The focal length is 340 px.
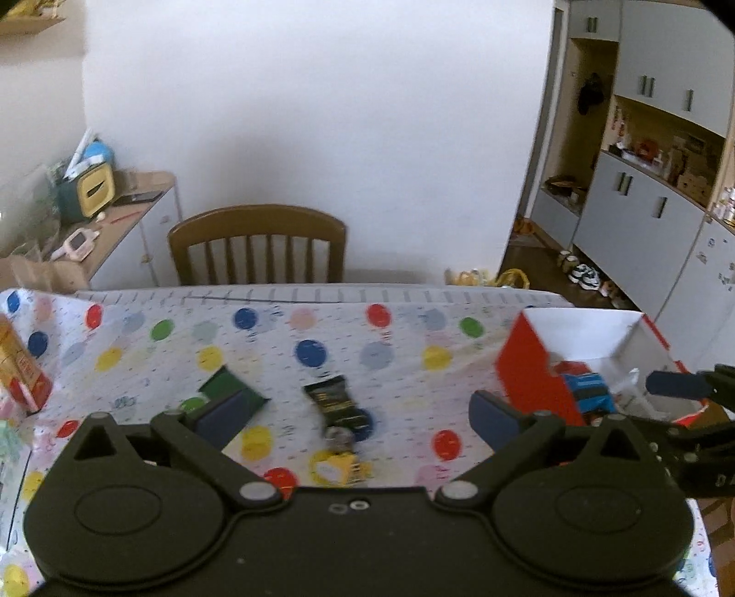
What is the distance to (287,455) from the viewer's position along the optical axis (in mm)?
349

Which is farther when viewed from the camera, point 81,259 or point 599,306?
point 599,306

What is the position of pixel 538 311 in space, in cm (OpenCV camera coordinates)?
(23.8, -0.2, 41.8)

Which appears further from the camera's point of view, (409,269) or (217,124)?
(409,269)

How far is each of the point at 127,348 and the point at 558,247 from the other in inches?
114.37

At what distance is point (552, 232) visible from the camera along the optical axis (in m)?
2.54

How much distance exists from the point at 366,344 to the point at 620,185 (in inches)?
89.80

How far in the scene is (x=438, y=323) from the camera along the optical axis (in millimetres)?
541

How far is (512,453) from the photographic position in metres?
0.07

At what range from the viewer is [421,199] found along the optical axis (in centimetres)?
117.6

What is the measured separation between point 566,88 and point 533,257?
5.084ft

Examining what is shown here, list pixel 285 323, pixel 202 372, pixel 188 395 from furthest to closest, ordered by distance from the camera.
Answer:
pixel 285 323, pixel 202 372, pixel 188 395

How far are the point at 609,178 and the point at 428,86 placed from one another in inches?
68.71

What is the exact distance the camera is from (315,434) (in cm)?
37.3

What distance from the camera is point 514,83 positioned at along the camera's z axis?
90.6 cm

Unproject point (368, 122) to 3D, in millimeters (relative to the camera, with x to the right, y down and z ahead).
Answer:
(23, -607, 976)

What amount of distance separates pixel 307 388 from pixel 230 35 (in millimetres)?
1033

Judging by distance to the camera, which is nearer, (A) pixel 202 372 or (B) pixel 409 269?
(A) pixel 202 372

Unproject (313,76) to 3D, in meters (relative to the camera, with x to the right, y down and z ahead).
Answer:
(-0.145, -0.720, 0.858)

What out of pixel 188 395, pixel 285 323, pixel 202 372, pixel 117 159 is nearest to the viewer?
pixel 188 395

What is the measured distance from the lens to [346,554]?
45mm

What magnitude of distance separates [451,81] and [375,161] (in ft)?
1.27

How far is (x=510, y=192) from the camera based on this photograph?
3.900ft
